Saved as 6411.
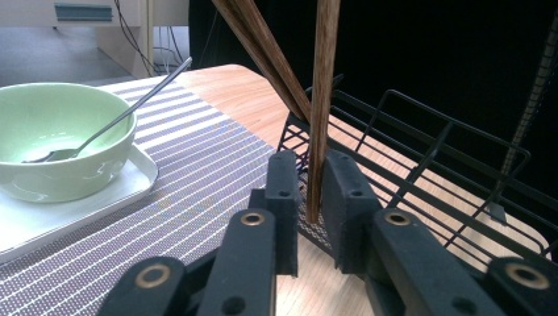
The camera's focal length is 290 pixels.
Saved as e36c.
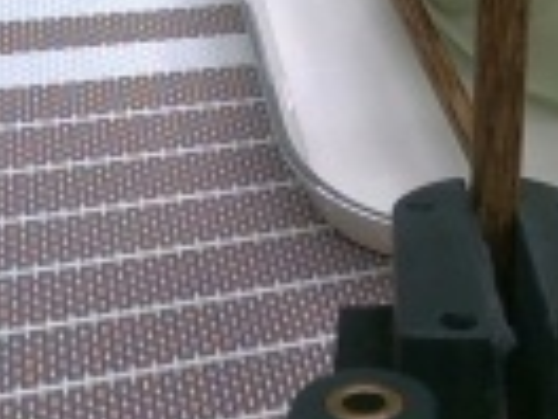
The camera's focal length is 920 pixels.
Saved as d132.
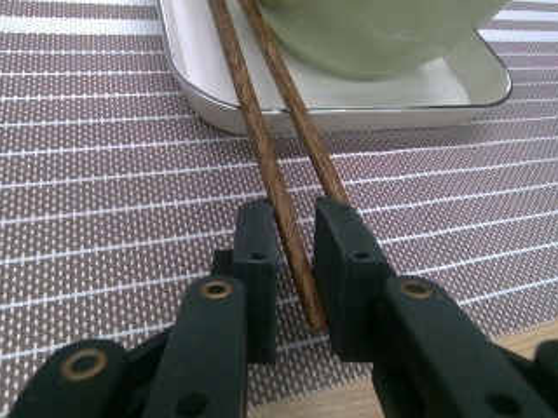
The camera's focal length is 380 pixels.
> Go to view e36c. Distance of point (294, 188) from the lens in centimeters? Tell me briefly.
Maybe 19.5 centimeters.
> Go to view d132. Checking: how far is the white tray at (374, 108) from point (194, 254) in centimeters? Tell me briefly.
Approximately 8.5 centimeters.
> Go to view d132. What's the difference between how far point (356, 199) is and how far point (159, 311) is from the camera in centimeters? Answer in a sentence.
It's 3.8 centimeters deeper.
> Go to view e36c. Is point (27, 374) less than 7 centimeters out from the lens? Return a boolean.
false
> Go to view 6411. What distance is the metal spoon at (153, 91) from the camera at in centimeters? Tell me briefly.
Estimated at 26.6 centimeters.
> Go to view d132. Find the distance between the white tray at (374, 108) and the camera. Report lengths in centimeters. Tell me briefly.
Roughly 14.3 centimeters from the viewpoint.
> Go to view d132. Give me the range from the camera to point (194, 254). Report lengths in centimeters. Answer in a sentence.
It's about 11.4 centimeters away.
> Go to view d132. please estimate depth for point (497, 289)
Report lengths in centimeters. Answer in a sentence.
It's about 13.5 centimeters away.
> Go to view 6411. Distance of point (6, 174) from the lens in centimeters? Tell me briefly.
About 19.1 centimeters from the camera.
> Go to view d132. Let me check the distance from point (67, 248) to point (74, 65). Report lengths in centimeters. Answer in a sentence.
The distance is about 8.0 centimeters.
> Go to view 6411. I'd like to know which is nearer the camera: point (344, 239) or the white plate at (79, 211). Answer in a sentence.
It's point (344, 239).
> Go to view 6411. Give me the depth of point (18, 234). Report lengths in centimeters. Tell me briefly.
Depth: 21.5 centimeters.
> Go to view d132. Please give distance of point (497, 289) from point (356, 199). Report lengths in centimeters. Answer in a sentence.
It comes to 5.7 centimeters.
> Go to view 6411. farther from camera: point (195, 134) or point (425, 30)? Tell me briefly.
Farther: point (425, 30)
